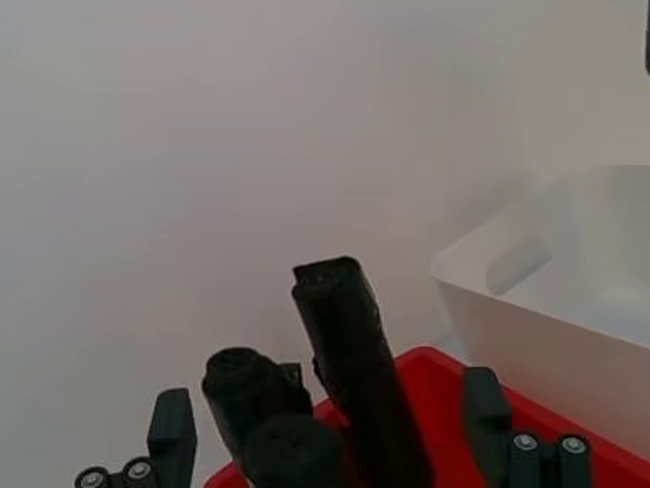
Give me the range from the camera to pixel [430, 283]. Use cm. 58.0 centimeters
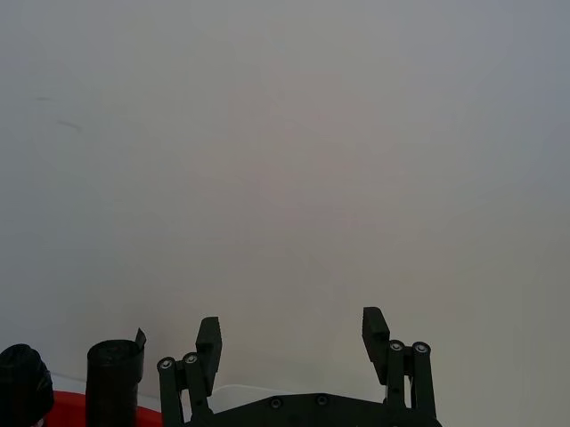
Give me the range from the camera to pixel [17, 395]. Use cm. 29.9 centimeters
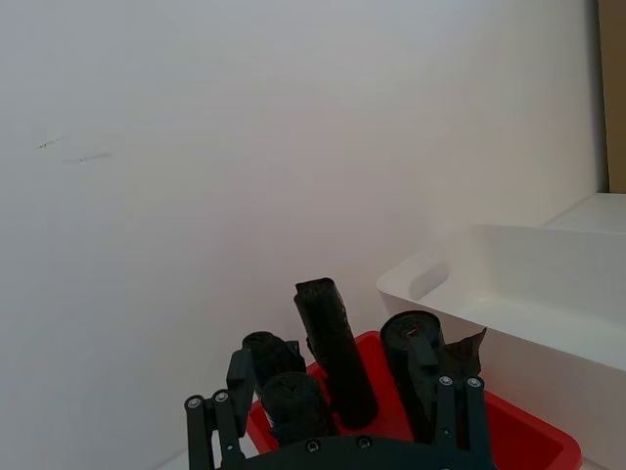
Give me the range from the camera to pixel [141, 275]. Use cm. 41.5 centimeters
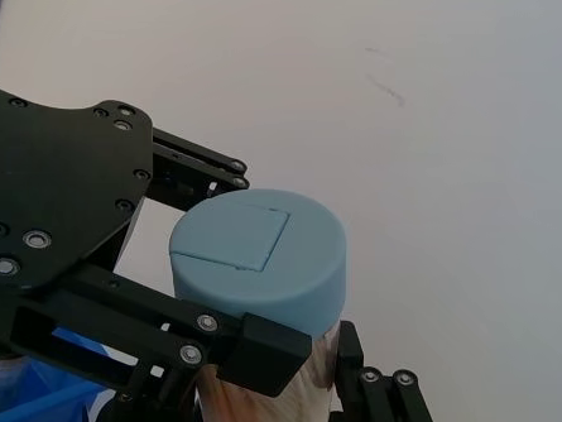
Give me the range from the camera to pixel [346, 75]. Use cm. 41.8 centimeters
